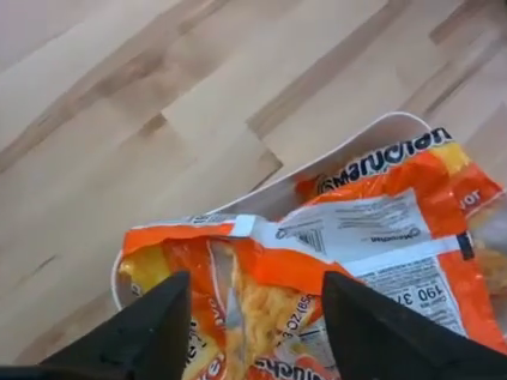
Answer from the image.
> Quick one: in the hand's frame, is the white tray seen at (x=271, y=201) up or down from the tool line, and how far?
Shift 2.6 centimetres down.
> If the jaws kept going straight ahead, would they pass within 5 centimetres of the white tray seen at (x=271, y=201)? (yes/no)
yes
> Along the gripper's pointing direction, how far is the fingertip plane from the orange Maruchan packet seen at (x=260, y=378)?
About 2.8 centimetres, forward only.
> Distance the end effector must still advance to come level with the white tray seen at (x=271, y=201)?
About 16.5 centimetres along the axis.
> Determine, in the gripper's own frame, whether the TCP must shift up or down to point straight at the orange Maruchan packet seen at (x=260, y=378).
The gripper should go down.
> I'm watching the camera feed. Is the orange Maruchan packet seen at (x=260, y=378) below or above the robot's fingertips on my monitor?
The orange Maruchan packet seen at (x=260, y=378) appears below the robot's fingertips in the 2D image.
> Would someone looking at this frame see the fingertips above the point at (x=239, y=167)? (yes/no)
No.
